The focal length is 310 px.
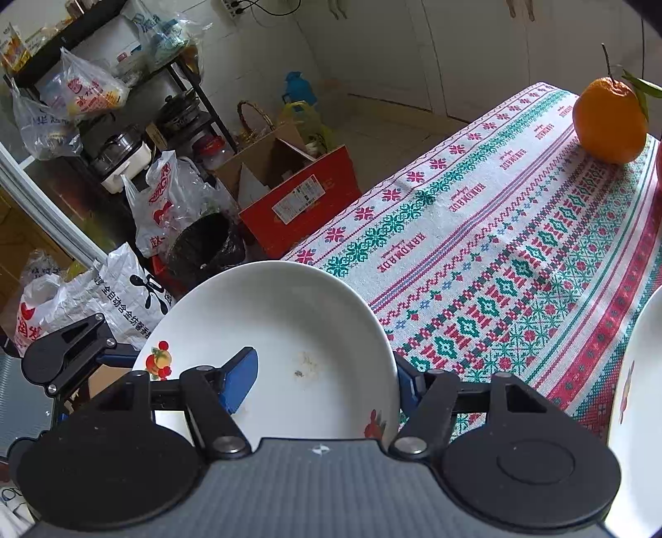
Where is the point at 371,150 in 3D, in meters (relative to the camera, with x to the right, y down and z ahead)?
(0.221, -0.587, 1.255)

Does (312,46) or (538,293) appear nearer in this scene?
(538,293)

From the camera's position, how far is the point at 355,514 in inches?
1.53

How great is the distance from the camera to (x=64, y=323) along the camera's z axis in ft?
1.808

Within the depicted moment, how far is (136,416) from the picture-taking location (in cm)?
6.1

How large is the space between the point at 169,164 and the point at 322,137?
56.6 cm

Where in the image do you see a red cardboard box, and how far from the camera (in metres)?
(298, 202), 0.729 metres

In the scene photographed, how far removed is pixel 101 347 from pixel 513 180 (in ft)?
1.118

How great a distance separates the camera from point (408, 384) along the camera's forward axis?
104 millimetres

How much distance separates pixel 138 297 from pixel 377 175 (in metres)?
0.950

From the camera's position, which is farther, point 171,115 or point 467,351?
point 171,115

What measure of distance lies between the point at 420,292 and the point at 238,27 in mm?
1642

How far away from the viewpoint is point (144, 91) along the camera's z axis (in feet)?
3.466

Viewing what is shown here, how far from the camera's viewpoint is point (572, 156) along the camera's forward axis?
0.190 meters

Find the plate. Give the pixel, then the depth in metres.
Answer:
(289,351), 0.166 metres

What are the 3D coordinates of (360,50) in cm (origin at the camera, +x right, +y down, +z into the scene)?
(17.8, -107.2, 110.8)

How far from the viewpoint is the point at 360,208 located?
0.781 feet

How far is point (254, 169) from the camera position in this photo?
0.920 metres

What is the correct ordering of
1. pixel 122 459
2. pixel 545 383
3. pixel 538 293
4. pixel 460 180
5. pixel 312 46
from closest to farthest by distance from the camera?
1. pixel 122 459
2. pixel 545 383
3. pixel 538 293
4. pixel 460 180
5. pixel 312 46
